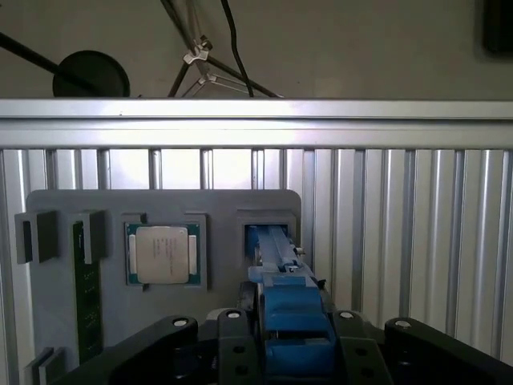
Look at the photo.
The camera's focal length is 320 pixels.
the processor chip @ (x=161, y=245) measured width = 1.5 in.
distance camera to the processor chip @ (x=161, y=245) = 8.9 in.
